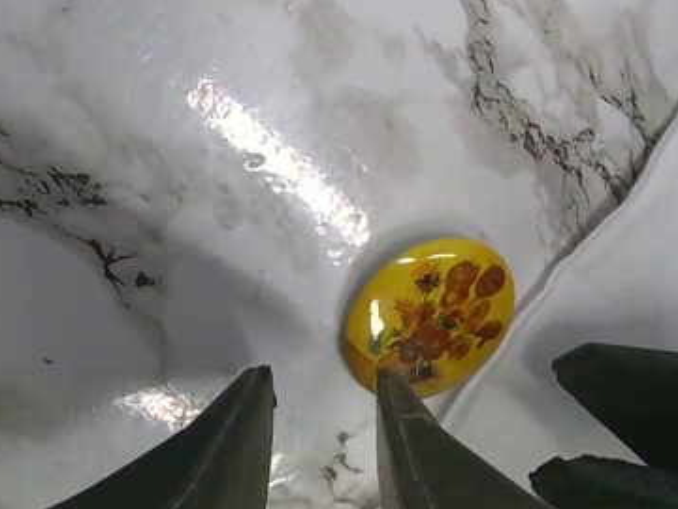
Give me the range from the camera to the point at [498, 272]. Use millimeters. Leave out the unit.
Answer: 170
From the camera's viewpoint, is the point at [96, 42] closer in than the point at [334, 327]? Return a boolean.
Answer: True
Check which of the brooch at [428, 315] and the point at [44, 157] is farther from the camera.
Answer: brooch at [428, 315]
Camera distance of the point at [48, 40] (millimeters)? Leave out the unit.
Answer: 118
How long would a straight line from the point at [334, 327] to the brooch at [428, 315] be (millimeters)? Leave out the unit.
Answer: 22
